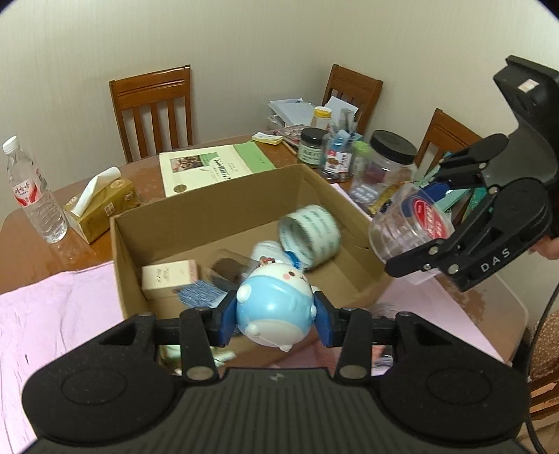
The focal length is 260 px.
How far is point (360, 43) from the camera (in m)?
1.090
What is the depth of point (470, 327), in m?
0.323
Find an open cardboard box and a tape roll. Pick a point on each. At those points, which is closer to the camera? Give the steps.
Open cardboard box: at (224, 206), depth ~ 37.2 cm
Tape roll: at (309, 234), depth ~ 32.9 cm
Comparison: 32.9 < 37.2
Answer: tape roll
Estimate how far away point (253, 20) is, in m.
0.967
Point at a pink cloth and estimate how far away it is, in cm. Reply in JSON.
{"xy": [59, 314], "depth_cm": 27.5}
